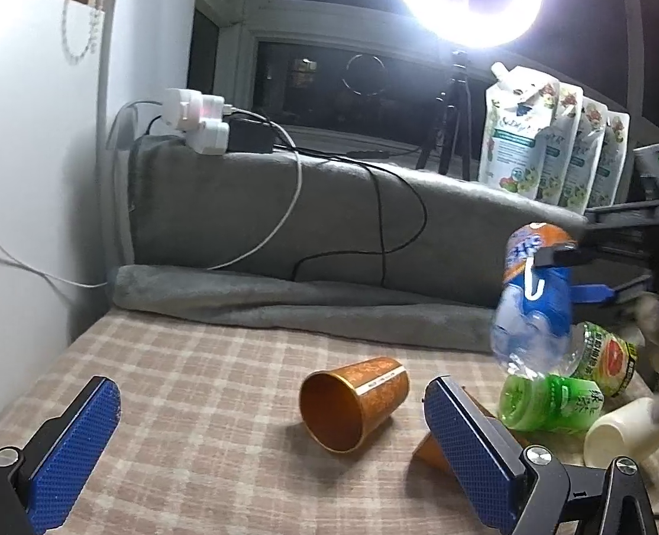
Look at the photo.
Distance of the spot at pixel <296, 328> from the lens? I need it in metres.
~0.432 metres
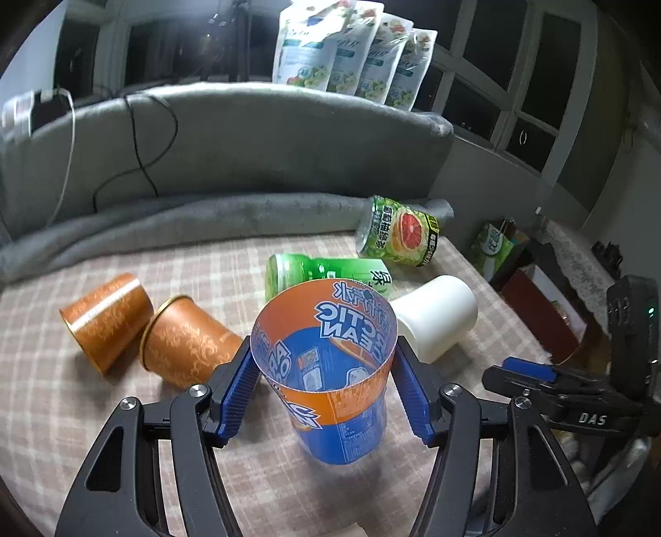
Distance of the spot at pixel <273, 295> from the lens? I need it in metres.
~0.220 metres
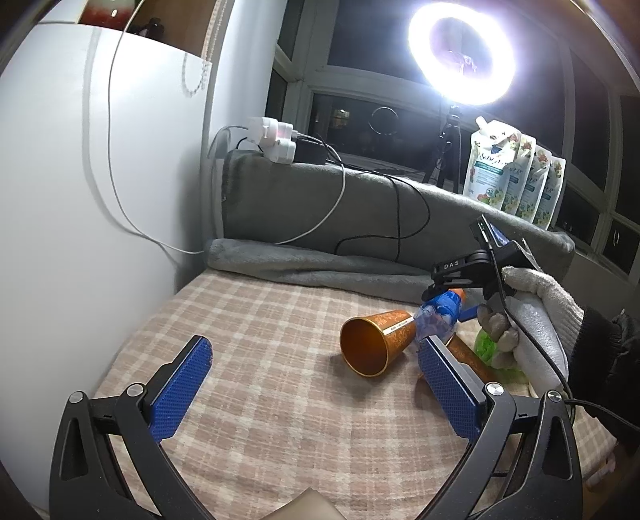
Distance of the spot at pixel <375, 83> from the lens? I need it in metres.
~0.876 metres
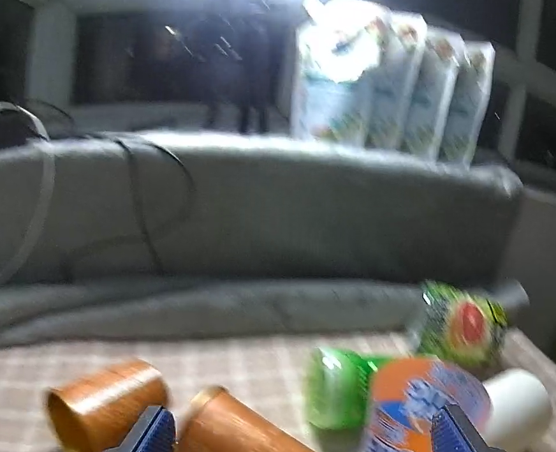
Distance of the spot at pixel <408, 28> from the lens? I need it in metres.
~0.515 metres
